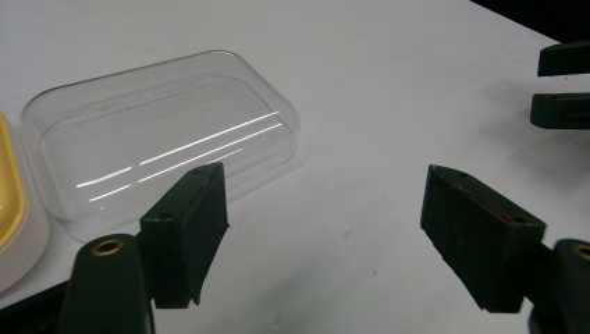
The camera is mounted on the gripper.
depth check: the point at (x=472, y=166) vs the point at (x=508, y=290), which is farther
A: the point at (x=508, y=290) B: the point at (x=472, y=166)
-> B: the point at (x=472, y=166)
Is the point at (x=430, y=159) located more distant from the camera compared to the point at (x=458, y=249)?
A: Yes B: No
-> A: Yes
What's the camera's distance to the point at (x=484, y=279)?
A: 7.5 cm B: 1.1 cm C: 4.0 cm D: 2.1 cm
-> A: 7.5 cm
